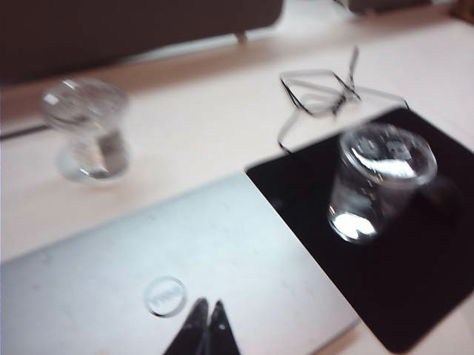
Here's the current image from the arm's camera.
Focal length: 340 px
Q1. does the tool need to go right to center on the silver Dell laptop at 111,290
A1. no

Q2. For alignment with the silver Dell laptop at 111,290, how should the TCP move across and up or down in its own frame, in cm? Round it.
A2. left: 12 cm, down: 18 cm

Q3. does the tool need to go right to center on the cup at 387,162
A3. yes

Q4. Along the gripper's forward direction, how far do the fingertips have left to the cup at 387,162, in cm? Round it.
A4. 24 cm

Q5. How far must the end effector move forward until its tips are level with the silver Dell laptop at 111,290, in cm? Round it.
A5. 18 cm

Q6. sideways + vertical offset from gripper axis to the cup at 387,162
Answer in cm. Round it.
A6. right: 15 cm, down: 7 cm

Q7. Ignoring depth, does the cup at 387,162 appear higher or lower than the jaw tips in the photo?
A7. higher

